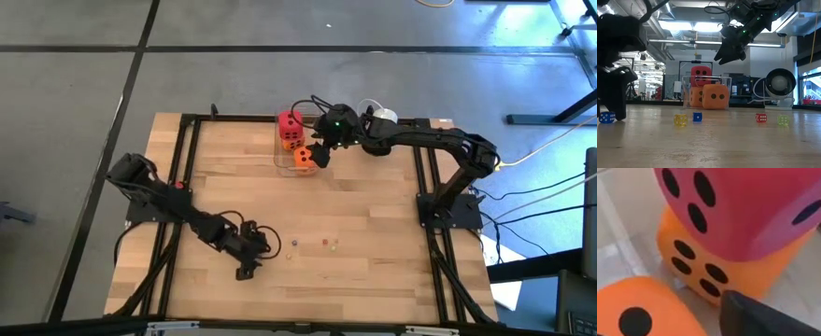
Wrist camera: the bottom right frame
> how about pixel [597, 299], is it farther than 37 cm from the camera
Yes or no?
No.
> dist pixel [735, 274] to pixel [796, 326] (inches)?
~5.4 in
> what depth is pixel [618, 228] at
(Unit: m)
The depth is 0.308 m.
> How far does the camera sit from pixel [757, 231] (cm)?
It's 17.1 cm away.
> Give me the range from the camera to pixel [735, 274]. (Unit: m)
The camera is 0.227 m from pixel [735, 274].
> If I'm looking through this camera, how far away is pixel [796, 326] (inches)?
Approximately 3.5 in.
